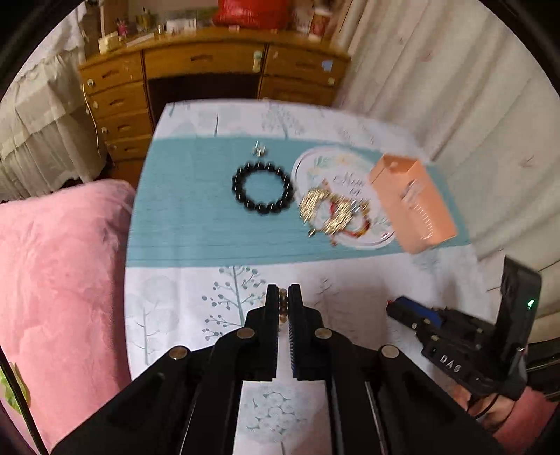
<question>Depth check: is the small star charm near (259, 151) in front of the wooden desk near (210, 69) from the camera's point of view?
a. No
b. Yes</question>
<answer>b</answer>
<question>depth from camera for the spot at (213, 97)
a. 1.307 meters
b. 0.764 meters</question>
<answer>b</answer>
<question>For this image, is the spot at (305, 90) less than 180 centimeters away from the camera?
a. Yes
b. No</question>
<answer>a</answer>
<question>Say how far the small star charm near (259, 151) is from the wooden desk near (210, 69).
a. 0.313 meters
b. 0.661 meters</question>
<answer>b</answer>
